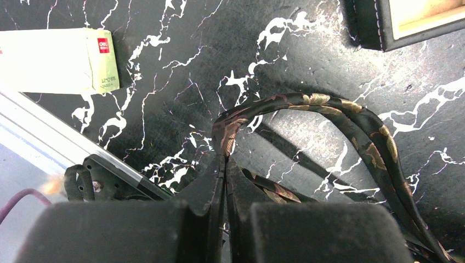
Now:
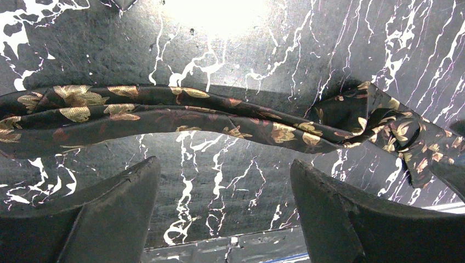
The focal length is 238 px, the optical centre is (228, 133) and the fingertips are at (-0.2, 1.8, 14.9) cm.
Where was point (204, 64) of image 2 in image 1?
[399, 120]
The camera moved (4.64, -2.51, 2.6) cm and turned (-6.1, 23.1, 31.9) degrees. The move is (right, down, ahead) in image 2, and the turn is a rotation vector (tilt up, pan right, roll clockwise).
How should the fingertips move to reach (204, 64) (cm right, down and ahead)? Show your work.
Same point in image 1: (399, 120)
Lens distortion: small
Without the rotation = (399, 120) rotated by (6.1, -23.1, -31.9) degrees = (255, 46)
Parallax in x = 255 - 204 = 51 px
Pixels from centre = 255 - 228 = 27 px
Depth = (focal length × move right - pixels from centre × move ahead) / parallax = (238 × 4.64 - 27 × 2.6) / 51 = (1104.32 - 70.2) / 51 = 1034.12 / 51 = 20.3 cm
Right of the camera = (x - centre x) × depth / focal length = (204 - 228) × 20.3 / 238 = -2.0 cm
Down from the camera = (y - centre y) × depth / focal length = (64 - 133) × 20.3 / 238 = -5.9 cm
Offset = (right, down, depth) - fingertips = (-2.0, -5.9, 20.3) - (-0.2, 1.8, 14.9) = (-1.8, -7.7, 5.4) cm
Between the fingers? no
